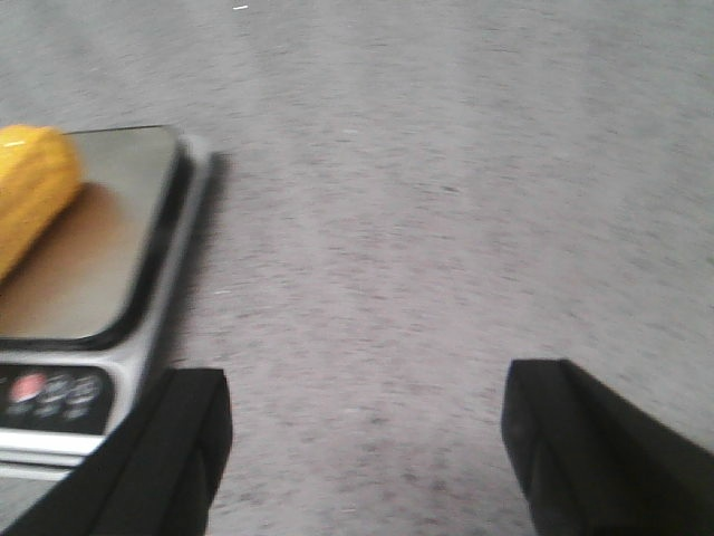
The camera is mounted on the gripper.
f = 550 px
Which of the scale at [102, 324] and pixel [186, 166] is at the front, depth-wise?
The scale at [102, 324].

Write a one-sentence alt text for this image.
A gripper's two dark fingers hover over a speckled grey surface, with a yellow-orange object resting on a silver scale at the left.

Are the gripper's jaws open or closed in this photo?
Open

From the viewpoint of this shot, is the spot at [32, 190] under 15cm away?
No.

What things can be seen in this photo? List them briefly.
Digital scale, yellow-orange object, speckled grey surface, two black gripper fingers

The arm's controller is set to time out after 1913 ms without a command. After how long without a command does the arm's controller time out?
1913 ms

